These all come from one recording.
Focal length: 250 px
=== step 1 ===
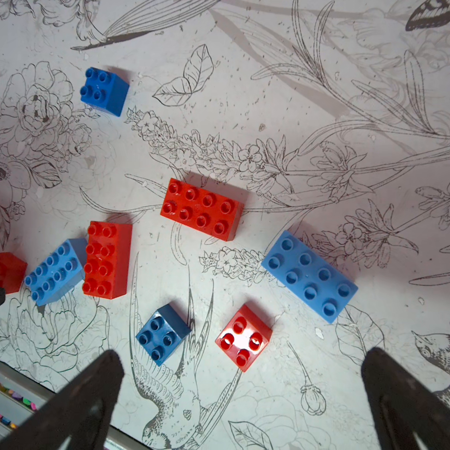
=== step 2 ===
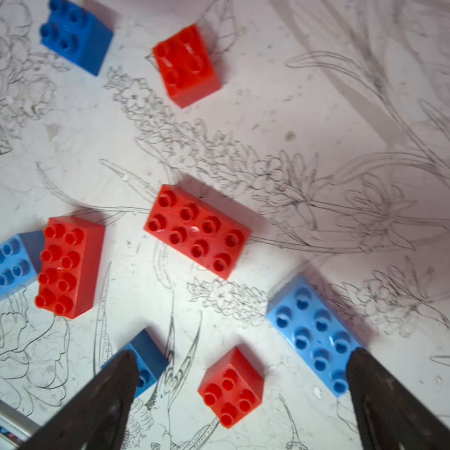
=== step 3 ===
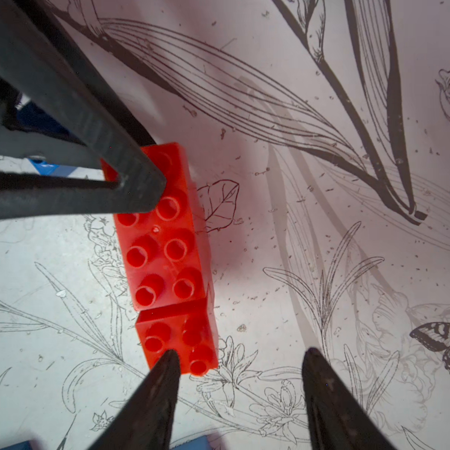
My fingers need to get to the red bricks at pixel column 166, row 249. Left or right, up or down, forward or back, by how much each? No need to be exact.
Left 3 cm, then up 3 cm, then forward 2 cm.

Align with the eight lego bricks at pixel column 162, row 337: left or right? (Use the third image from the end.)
Left.

